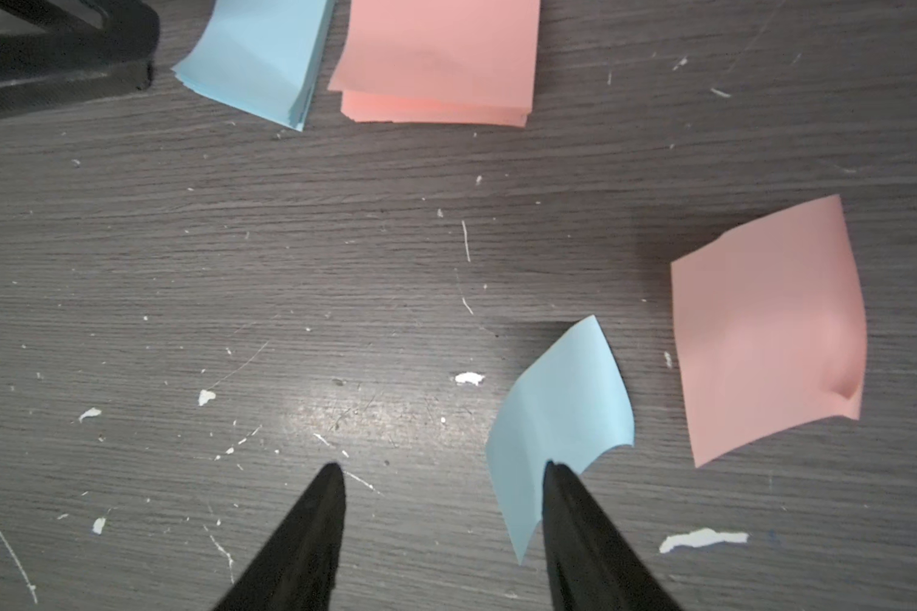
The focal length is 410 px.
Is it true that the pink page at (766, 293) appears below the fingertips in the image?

No.

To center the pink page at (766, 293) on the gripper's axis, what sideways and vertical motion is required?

Right: 115 mm, up: 8 mm.

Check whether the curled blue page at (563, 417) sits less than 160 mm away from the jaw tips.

Yes.

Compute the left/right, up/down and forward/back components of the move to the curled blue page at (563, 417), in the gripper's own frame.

Right: 46 mm, down: 48 mm, forward: 63 mm.

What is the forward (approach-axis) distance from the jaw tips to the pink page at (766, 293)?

66 mm.

